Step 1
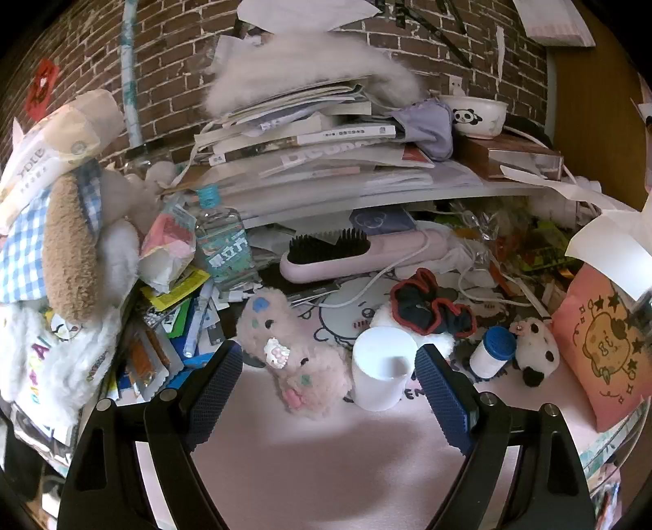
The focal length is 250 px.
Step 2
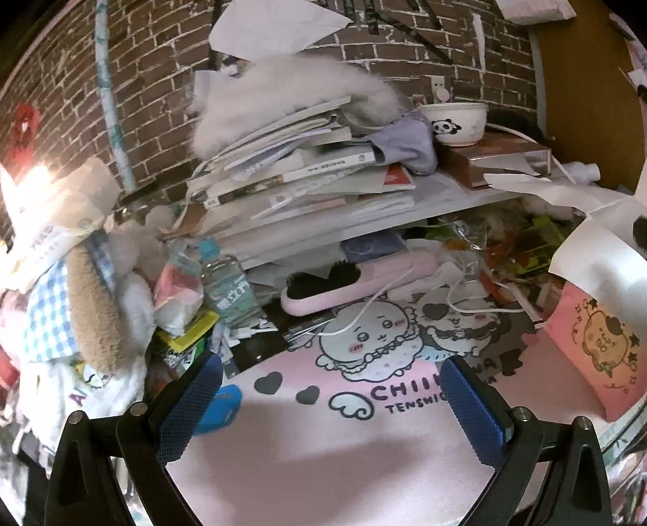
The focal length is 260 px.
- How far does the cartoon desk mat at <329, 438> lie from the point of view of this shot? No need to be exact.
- 178 millimetres.
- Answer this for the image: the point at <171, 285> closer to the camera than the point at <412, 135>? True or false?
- True.
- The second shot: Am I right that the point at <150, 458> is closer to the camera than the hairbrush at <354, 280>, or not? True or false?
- True.
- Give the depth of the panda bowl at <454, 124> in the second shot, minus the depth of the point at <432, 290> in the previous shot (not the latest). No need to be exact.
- 102 millimetres.
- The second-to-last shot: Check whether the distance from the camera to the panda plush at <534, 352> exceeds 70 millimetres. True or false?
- True.
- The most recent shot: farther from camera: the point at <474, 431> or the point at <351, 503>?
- The point at <351, 503>.
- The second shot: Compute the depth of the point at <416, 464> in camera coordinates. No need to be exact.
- 144 millimetres.
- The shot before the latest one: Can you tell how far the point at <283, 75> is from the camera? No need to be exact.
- 286 millimetres.
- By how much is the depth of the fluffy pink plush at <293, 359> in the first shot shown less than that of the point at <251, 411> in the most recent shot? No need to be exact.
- 48 millimetres.
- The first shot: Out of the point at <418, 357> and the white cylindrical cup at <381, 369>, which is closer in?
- The point at <418, 357>.
